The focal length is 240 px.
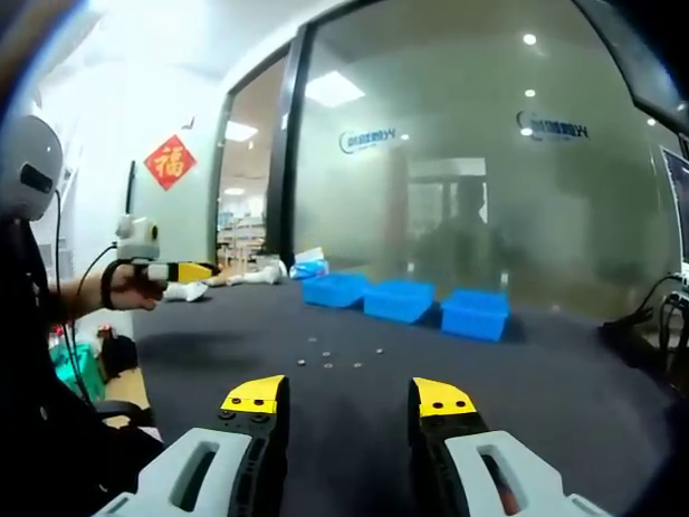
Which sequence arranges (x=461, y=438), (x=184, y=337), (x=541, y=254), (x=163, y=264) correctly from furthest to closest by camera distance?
(x=541, y=254) → (x=184, y=337) → (x=163, y=264) → (x=461, y=438)

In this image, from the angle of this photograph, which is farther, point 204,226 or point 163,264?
point 204,226

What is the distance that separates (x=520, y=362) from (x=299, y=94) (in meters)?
1.327

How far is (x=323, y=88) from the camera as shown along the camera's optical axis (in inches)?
35.38

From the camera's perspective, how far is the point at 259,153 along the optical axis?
130.1cm

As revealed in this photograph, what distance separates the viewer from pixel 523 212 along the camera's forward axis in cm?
49.3

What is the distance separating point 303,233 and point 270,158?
432mm

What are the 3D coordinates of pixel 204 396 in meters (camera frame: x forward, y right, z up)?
(0.180, -0.144, -0.139)

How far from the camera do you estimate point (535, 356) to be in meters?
0.246

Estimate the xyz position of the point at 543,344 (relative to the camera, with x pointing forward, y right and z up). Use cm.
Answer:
(27.8, 34.1, -14.4)

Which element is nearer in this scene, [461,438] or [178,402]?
[461,438]

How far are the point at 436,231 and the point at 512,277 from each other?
262 millimetres

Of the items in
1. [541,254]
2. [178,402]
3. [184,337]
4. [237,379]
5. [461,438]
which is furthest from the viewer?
[541,254]

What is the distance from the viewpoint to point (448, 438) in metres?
0.054

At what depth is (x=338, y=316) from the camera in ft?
1.543

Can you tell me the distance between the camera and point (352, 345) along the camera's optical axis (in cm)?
33.6

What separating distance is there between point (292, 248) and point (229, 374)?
0.864 m

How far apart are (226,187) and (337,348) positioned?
5.529ft

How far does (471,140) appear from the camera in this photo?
22.01 inches

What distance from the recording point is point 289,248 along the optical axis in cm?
106.9

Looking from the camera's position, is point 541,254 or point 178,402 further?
point 541,254

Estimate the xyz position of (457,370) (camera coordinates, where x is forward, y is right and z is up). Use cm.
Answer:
(25.0, 14.2, -14.0)

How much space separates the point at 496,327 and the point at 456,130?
22.81 inches
